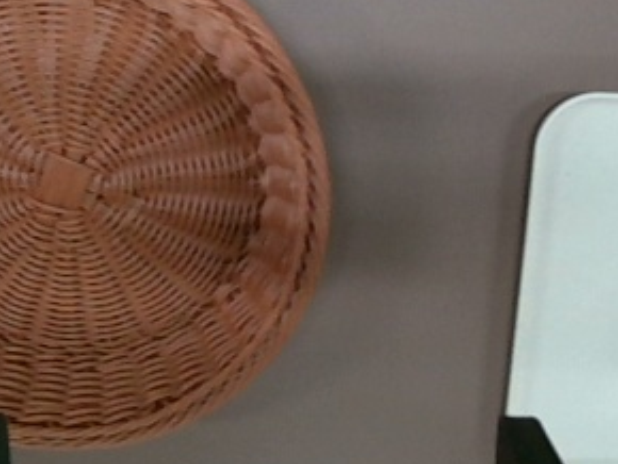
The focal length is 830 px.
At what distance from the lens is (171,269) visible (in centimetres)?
49.0

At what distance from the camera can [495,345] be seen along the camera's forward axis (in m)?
0.53

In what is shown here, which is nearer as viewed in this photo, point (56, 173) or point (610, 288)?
point (56, 173)

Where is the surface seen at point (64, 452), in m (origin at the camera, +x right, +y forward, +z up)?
(-0.157, 0.546, -0.140)

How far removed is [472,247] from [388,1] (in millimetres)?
158

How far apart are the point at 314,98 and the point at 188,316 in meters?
0.15

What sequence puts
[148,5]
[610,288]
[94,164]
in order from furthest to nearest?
[610,288] → [94,164] → [148,5]

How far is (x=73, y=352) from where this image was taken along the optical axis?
503mm

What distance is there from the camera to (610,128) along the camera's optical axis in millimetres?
481

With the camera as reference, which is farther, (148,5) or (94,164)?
(94,164)

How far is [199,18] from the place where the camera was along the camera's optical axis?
0.42 m

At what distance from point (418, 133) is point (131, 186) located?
169mm

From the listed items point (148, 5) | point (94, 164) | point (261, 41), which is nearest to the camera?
point (261, 41)

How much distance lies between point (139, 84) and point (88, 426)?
0.20m

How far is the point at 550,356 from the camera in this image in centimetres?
53.0

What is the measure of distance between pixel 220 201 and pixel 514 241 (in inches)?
7.10

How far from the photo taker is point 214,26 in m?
0.41

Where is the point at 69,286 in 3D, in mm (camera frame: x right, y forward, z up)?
(-141, 494, -31)

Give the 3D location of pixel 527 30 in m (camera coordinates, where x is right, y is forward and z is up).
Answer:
(0.125, 0.463, 0.116)

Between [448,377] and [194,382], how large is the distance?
0.16m

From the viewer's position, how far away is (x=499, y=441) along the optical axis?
0.15 m

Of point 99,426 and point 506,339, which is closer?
point 99,426

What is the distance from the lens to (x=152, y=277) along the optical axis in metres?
0.49
